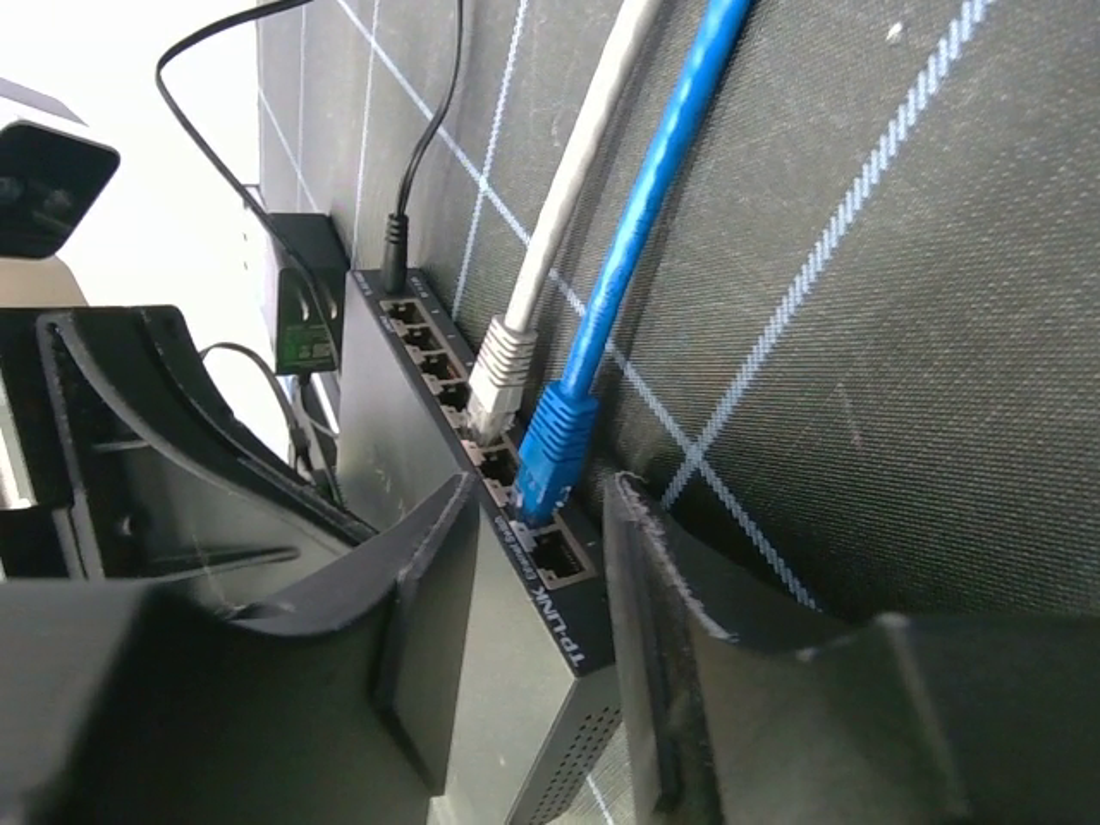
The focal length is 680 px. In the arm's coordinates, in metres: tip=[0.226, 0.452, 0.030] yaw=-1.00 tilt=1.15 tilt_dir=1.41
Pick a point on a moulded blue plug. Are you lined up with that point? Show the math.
Moulded blue plug: pixel (554, 451)
Where the gripper would land if lowered vertically: (555, 489)
Offset right in the picture: about 0.001 m
Offset up in the picture: about 0.009 m
Picture right, in the arm's axes = (cos(yaw), sin(yaw)) = (cos(-1.00), sin(-1.00)) = (0.540, -0.841)
Picture up, in the arm's axes = (-sin(yaw), cos(yaw)) = (0.841, 0.540)
Move = offset right * picture right + offset up * picture up = 0.001 * (0.540, -0.841) + 0.009 * (0.841, 0.540) = (0.008, 0.004) m
Target = tip + move = (0.226, 0.452) + (0.008, 0.004) = (0.234, 0.456) m
Length of the move = sqrt(0.008^2 + 0.004^2) = 0.009 m
Lined up (within 0.02 m)? 0.009 < 0.02, so yes
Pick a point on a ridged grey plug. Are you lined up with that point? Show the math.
Ridged grey plug: pixel (504, 370)
Where the gripper would land if lowered vertically: (555, 489)
Offset right in the picture: about -0.019 m
Offset up in the picture: about 0.024 m
Picture right, in the arm's axes = (cos(yaw), sin(yaw)) = (cos(-1.00), sin(-1.00)) = (0.540, -0.841)
Picture up, in the arm's axes = (-sin(yaw), cos(yaw)) = (0.841, 0.540)
Move = offset right * picture right + offset up * picture up = -0.019 * (0.540, -0.841) + 0.024 * (0.841, 0.540) = (0.010, 0.029) m
Target = tip + move = (0.226, 0.452) + (0.010, 0.029) = (0.236, 0.481) m
Length of the move = sqrt(0.010^2 + 0.029^2) = 0.031 m
Lined up (within 0.02 m)? 0.031 >= 0.02, so no
